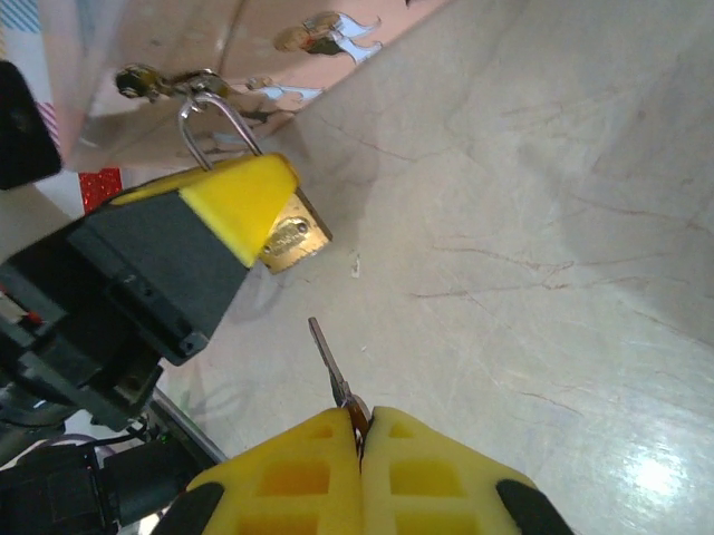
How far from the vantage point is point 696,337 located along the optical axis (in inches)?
3.93

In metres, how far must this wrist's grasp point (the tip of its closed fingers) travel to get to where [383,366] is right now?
0.09

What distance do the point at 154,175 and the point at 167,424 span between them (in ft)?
0.80

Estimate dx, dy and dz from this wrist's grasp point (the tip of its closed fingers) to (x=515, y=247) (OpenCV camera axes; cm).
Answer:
(4.8, -4.1, 3.9)

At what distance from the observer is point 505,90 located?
0.13 m

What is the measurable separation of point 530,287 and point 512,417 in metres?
0.04

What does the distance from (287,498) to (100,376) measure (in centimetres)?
11.8

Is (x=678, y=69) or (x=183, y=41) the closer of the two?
(x=678, y=69)

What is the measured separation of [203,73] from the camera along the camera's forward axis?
14.8 centimetres

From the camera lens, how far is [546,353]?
129 mm

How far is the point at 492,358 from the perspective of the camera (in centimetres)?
14.3

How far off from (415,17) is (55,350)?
0.521ft

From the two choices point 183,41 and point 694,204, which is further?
point 183,41

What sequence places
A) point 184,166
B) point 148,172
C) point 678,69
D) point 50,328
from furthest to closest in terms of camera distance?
1. point 148,172
2. point 184,166
3. point 50,328
4. point 678,69

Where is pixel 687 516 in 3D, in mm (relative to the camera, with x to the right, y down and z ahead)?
(82, 60, 106)

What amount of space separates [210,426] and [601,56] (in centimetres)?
36.1

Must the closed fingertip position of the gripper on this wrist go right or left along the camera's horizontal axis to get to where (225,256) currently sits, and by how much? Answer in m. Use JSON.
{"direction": "left", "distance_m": 0.044}

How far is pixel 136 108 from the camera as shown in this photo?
0.527 ft

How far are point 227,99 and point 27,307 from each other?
10.1cm

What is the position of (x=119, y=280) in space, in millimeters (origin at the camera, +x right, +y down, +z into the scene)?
(-83, 4, 156)

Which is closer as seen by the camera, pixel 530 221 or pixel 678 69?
pixel 678 69

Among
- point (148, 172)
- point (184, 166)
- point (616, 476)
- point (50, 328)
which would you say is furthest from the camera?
point (148, 172)

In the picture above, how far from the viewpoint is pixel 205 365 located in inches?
13.84

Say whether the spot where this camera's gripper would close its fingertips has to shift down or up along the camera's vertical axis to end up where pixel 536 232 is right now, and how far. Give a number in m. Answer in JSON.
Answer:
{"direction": "up", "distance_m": 0.046}

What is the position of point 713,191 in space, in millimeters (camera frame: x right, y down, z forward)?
(79, -17, 94)

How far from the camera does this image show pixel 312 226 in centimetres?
17.3

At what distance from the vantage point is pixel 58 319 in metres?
0.14
